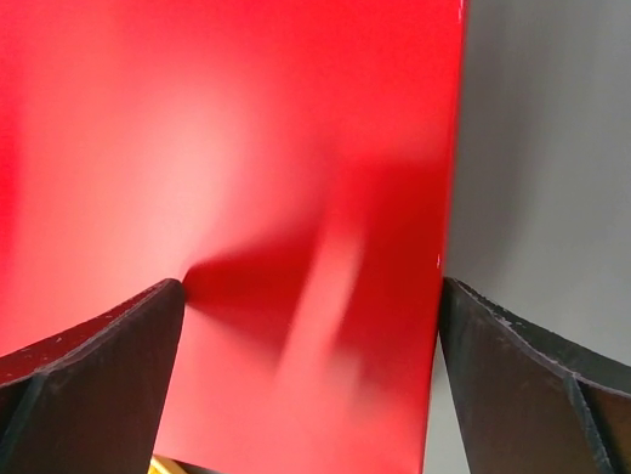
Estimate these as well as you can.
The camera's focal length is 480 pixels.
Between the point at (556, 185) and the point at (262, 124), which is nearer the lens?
The point at (262, 124).
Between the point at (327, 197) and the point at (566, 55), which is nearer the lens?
The point at (327, 197).
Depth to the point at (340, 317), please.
13.9 centimeters.
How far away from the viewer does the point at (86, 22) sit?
13.8 centimeters.
